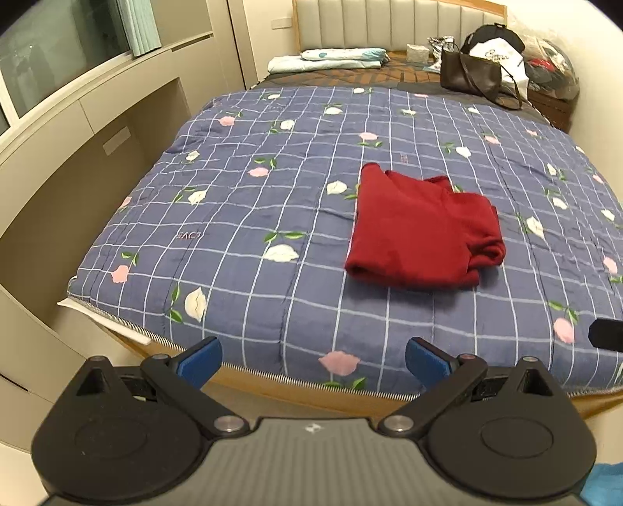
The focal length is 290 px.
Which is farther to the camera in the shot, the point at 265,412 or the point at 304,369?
the point at 265,412

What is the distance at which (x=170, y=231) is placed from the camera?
21.57 inches

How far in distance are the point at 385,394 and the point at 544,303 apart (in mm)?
309

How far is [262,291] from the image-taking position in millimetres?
440

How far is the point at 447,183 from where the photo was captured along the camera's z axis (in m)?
0.520

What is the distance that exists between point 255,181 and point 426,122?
547 millimetres

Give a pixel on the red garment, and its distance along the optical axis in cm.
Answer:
(421, 230), 41.4 cm

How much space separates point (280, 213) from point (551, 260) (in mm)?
546

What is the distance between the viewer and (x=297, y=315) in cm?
41.3

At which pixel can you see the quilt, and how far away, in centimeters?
[272, 187], 61.1 centimeters

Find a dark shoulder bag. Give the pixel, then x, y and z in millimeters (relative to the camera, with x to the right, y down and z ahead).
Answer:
[467,74], at (703, -900, 955)

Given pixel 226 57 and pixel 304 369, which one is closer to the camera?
pixel 304 369

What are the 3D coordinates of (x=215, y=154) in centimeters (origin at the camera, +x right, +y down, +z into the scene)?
(-28.1, -32.9, 74.3)

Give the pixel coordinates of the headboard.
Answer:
(389, 23)

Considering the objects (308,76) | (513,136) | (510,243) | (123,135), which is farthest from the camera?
(123,135)

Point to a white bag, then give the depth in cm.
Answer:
(502, 58), 97.6 cm

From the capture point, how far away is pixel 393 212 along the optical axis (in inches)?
17.11

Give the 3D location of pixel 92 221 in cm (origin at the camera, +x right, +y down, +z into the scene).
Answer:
(-138.4, -30.6, 139.3)

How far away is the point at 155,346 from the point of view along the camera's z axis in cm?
46.0

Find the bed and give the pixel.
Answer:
[249,383]

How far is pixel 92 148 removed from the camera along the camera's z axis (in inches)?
49.81

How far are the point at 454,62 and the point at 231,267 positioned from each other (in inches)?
52.62

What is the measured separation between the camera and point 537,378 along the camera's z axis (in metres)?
0.072
